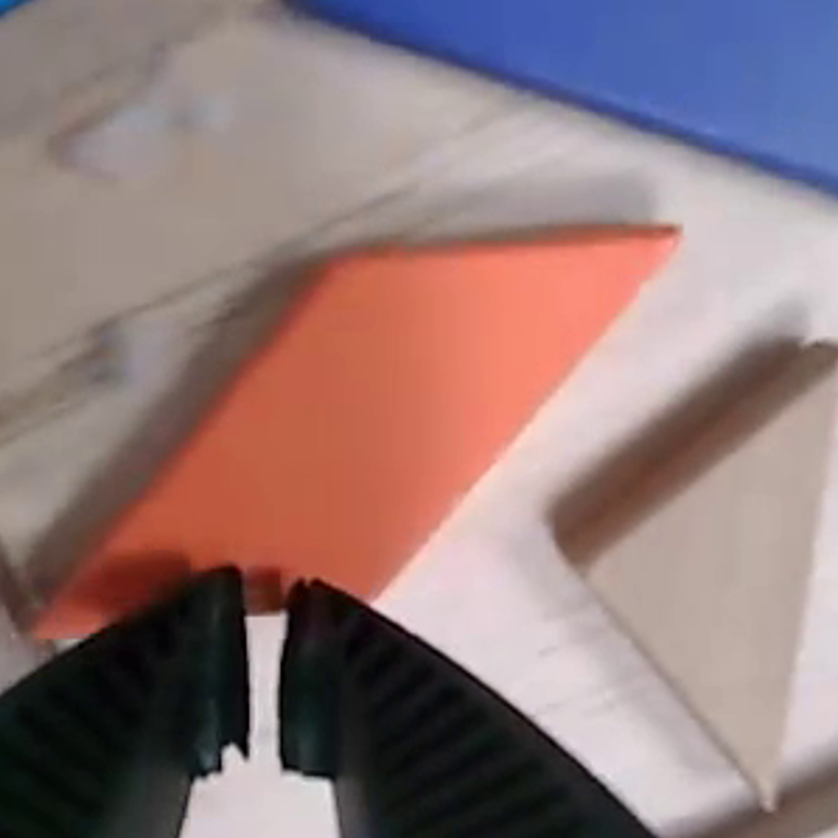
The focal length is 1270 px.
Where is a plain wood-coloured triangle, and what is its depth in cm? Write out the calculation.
Location: (693, 553)
Endpoints: (560, 539), (809, 577)
Span in the image = √((809 − 560)² + (577 − 539)²) = 252 px
True span ≈ 2.6 cm
Distance from the camera = focal length × true span ÷ span in the image = 1270 × 2.6 ÷ 252 = 13.1 cm
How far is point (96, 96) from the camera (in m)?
0.129
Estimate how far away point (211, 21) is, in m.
0.121
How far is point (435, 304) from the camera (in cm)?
12.7
